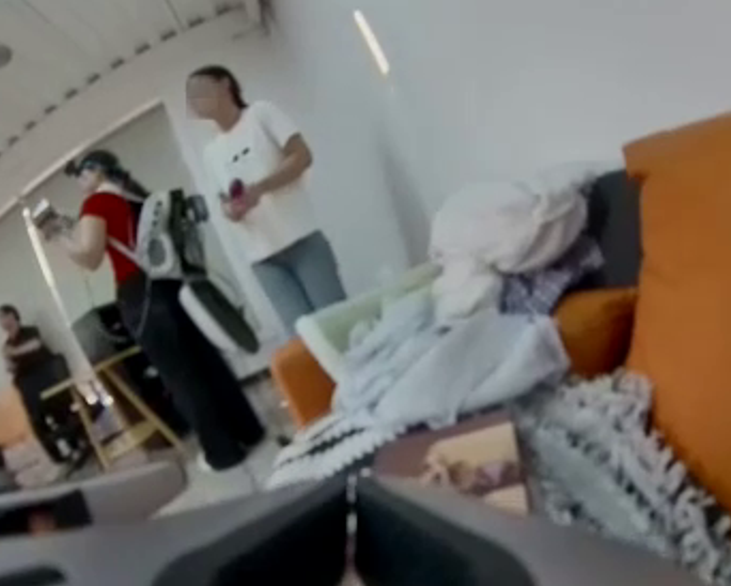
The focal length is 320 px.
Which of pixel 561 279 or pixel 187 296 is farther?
pixel 187 296

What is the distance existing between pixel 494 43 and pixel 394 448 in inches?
29.78

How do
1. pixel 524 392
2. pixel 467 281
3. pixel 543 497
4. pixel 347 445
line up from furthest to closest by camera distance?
pixel 467 281 → pixel 347 445 → pixel 524 392 → pixel 543 497

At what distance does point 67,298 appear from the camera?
2053mm

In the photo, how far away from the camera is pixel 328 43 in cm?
135.9

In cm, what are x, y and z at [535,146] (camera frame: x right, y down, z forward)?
(34.9, -30.3, 59.6)

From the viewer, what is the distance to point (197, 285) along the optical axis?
4.004ft

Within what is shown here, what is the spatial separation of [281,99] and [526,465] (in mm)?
2598

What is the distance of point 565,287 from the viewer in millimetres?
414

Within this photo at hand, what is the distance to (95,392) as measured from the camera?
1.978 metres

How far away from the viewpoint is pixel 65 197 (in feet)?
6.480

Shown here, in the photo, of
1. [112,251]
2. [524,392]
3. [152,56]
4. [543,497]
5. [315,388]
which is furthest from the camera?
[152,56]

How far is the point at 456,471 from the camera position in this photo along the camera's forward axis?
26.1 cm

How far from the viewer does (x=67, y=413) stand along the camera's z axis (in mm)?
1854

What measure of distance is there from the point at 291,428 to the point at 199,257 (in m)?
0.913

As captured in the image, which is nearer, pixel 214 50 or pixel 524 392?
pixel 524 392

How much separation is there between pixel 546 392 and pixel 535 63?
0.569 metres

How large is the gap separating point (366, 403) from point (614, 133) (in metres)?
0.568

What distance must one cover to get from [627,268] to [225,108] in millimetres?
1245

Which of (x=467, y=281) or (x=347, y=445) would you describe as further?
(x=467, y=281)

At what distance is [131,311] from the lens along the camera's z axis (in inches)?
42.61

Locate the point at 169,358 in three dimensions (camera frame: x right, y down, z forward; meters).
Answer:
(-0.799, 0.258, 1.150)

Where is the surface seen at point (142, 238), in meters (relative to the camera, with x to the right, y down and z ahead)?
(-0.856, -0.226, 1.068)
